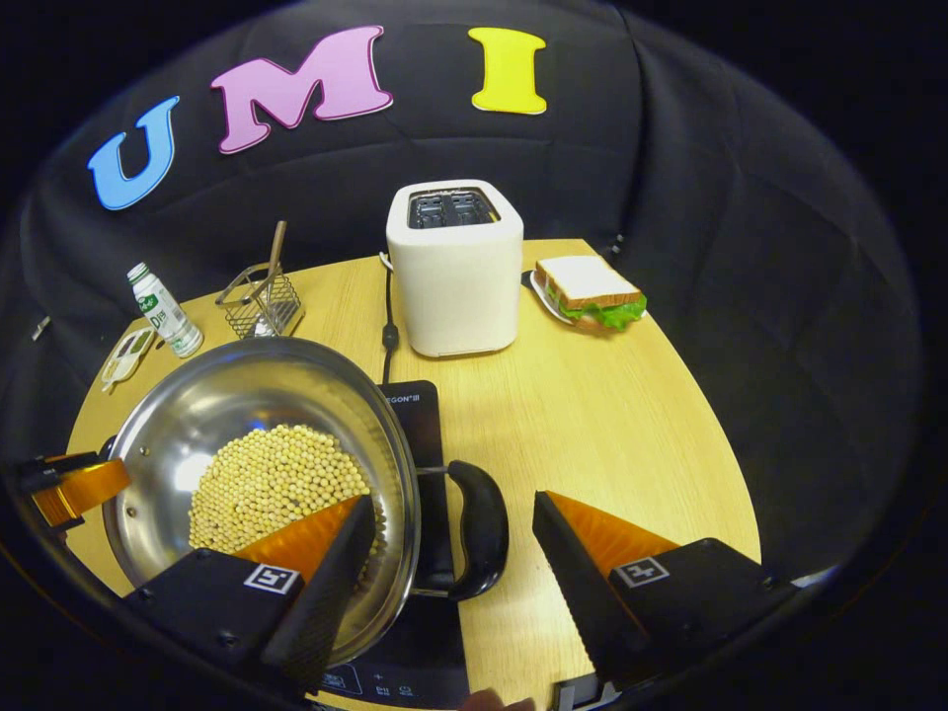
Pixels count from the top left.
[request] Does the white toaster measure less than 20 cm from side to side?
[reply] Yes.
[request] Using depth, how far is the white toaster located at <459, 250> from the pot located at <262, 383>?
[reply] 20.8 cm.
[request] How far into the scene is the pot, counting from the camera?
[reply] 23.2 cm.
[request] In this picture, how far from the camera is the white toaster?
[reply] 24.6 cm.
